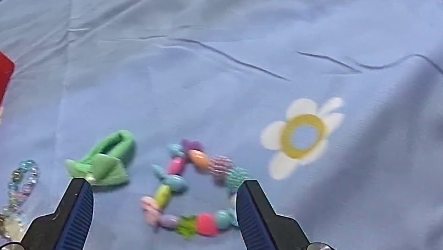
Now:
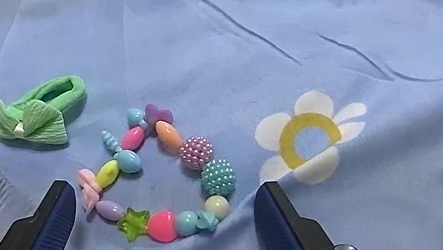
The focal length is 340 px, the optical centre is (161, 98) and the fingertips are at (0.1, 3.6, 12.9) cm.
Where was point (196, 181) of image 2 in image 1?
[224, 188]
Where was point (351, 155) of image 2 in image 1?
[337, 139]
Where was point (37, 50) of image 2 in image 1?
[88, 116]
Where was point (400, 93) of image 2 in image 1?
[369, 82]
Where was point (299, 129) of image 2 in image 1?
[293, 129]
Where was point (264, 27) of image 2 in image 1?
[257, 58]
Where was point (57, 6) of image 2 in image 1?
[95, 76]
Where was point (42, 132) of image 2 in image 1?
[107, 176]
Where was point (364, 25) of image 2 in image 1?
[336, 33]
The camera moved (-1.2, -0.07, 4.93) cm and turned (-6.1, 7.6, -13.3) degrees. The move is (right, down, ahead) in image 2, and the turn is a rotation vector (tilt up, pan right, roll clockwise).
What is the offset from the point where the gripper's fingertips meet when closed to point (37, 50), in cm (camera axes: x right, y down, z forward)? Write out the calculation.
Same point in image 1: (88, 116)
Lens distortion: small
Corrected for the turn = (88, 116) rotated by (6.1, -7.6, 13.3) degrees = (41, 57)
Disparity in y = 57 - 50 = 7 px, too small to triangulate
Depth by eye ≈ 20.6 cm
Right of the camera ≈ -8.0 cm
Down from the camera ≈ -3.1 cm
Offset = (right, down, depth) - fingertips = (-8.0, -3.1, 20.6) - (0.1, 3.6, 12.9) = (-8.1, -6.7, 7.7) cm
Is that point where the fingertips would close? no
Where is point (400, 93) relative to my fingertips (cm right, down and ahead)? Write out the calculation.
Same point in image 1: (369, 82)
Lens distortion: too large to triangulate
Depth by eye ≈ 11.7 cm
Right of the camera ≈ 10.1 cm
Down from the camera ≈ -0.2 cm
Offset = (right, down, depth) - fingertips = (10.1, -0.2, 11.7) - (0.1, 3.6, 12.9) = (10.0, -3.8, -1.2) cm
Is that point where the fingertips would close? no
